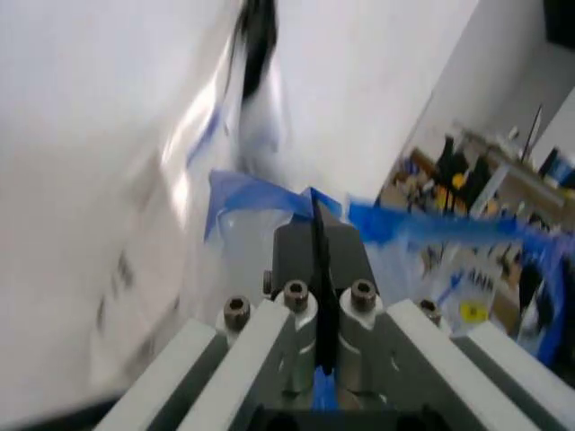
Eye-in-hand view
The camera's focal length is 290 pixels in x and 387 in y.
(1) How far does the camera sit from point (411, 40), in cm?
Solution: 56.3 centimetres.
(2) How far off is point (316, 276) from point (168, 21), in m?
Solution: 0.315 metres.
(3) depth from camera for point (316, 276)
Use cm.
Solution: 9.8 centimetres.
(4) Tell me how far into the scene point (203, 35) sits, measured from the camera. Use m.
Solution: 0.344 metres.
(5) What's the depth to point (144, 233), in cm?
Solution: 37.6 centimetres.
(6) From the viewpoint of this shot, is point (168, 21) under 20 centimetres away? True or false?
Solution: False.
